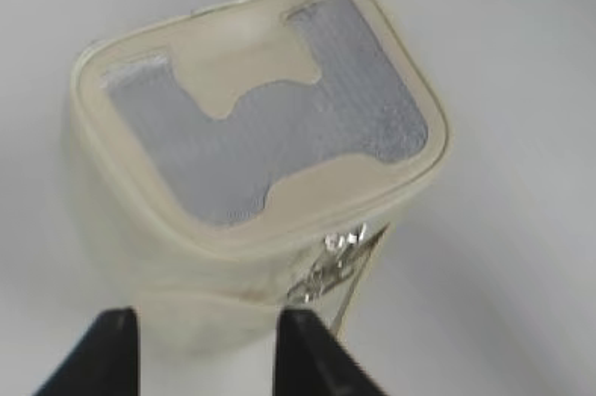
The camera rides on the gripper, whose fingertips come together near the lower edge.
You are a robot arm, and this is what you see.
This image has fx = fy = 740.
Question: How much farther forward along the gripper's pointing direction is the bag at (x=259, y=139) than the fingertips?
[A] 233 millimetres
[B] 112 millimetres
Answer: [A] 233 millimetres

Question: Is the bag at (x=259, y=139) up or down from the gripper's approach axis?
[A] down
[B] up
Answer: [A] down

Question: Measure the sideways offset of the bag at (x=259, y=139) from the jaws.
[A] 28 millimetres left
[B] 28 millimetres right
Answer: [B] 28 millimetres right

